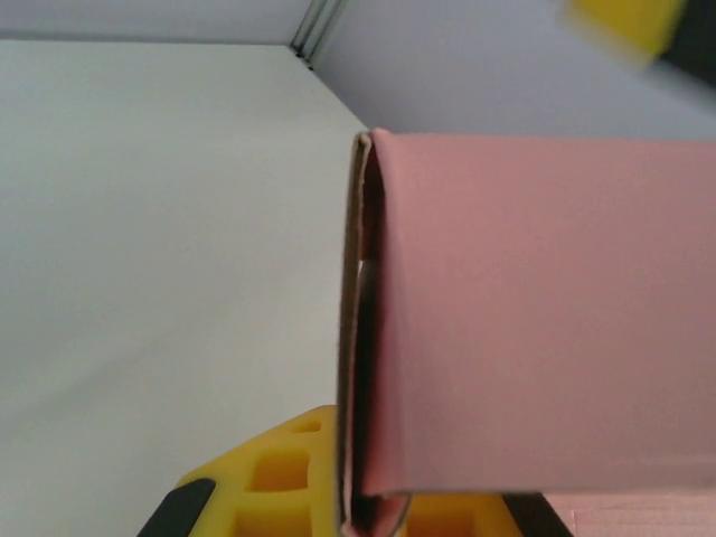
Please report the distance between the lens and pixel column 574, row 121. Give it in metres.
Its depth is about 0.525 m.

Please report the distance between the lens and pixel column 280, row 324. Give it in metres.
Its depth is about 0.331 m.

Please report the distance between the lens and pixel column 458, row 123. Give it in metres.
Its depth is about 0.602 m.

Please report the distance between the lens and pixel column 106, row 297. Give it in metres.
Its depth is about 0.271 m.

